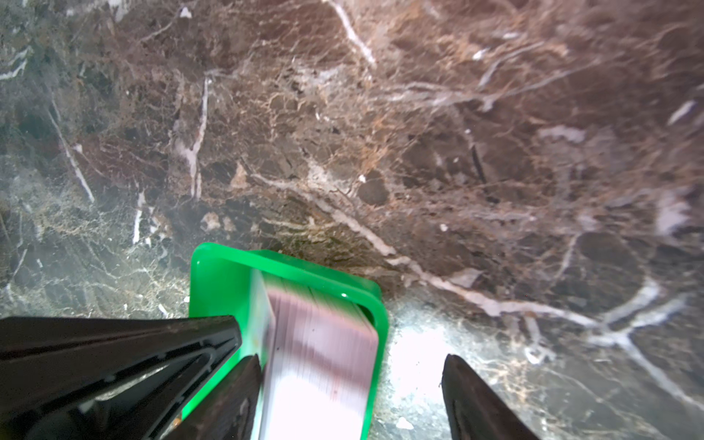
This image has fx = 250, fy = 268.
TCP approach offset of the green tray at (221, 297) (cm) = 3.9
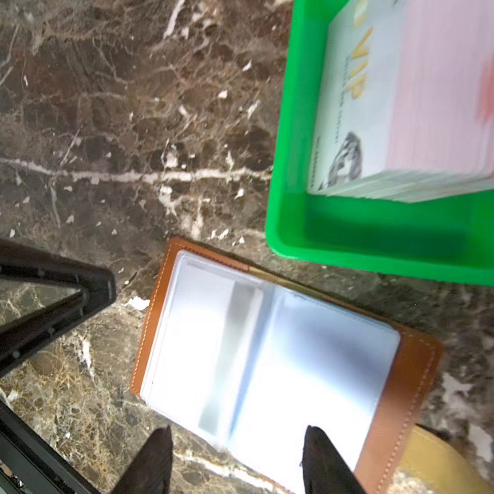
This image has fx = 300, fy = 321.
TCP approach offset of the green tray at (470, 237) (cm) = 6.5
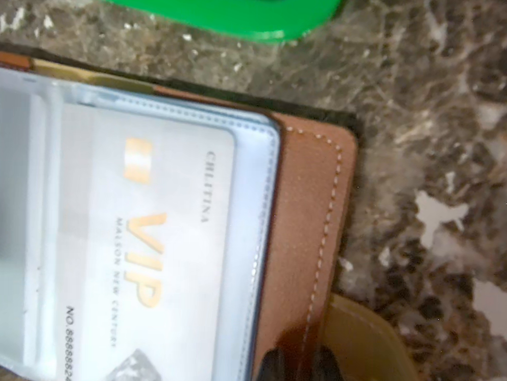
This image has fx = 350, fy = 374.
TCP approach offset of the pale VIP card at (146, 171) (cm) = 2.4
